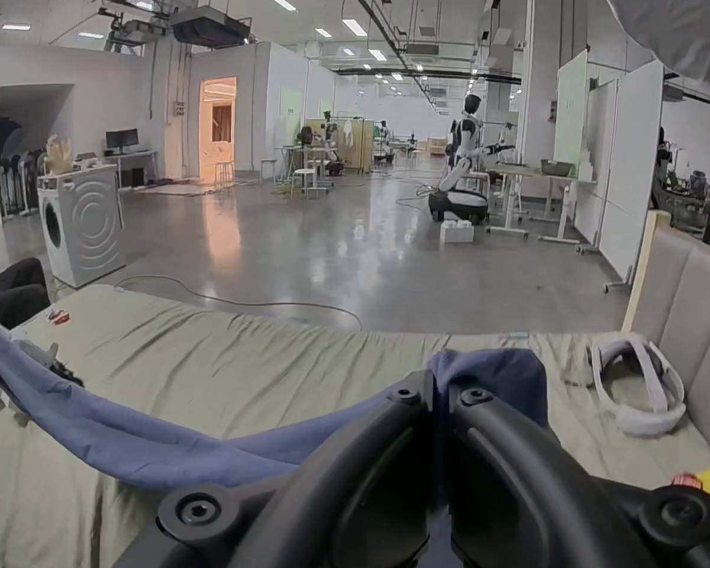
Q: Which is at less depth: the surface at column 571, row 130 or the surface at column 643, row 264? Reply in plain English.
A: Between the surface at column 643, row 264 and the surface at column 571, row 130, the nearer to the camera turns out to be the surface at column 643, row 264.
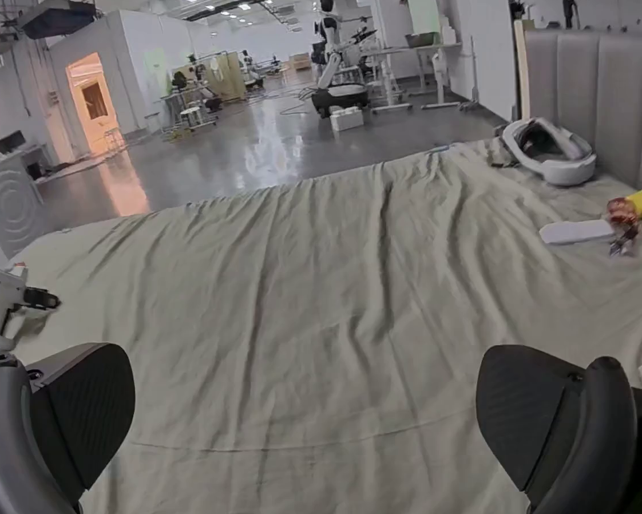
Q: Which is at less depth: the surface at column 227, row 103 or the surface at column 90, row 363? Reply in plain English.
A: Between the surface at column 90, row 363 and the surface at column 227, row 103, the nearer to the camera turns out to be the surface at column 90, row 363.
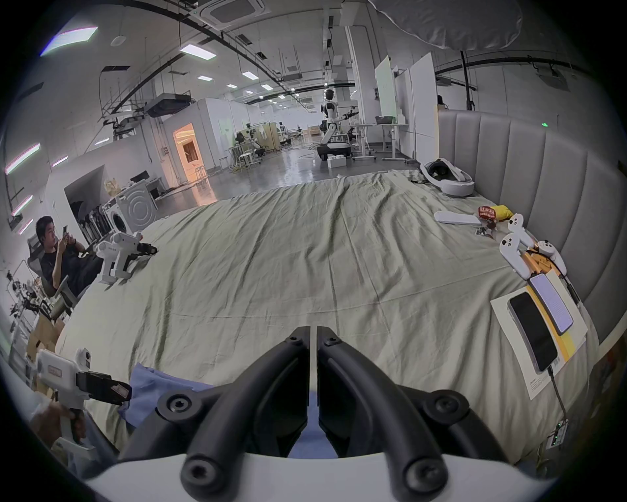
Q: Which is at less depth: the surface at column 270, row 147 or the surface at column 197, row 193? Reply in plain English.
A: Between the surface at column 197, row 193 and the surface at column 270, row 147, the nearer to the camera turns out to be the surface at column 197, row 193.
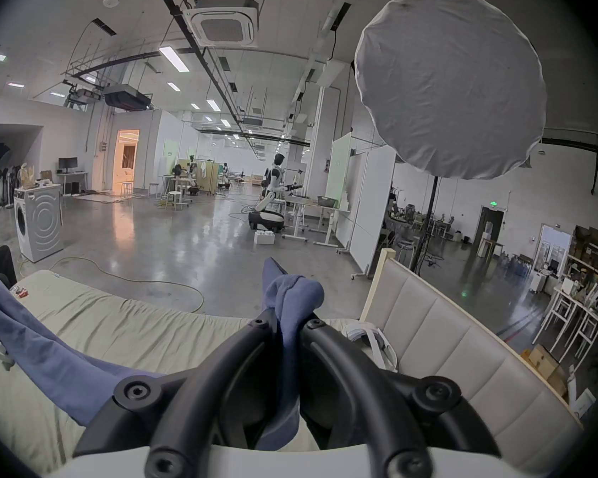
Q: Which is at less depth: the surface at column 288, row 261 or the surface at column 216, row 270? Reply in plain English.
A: Between the surface at column 216, row 270 and the surface at column 288, row 261, the nearer to the camera turns out to be the surface at column 216, row 270.
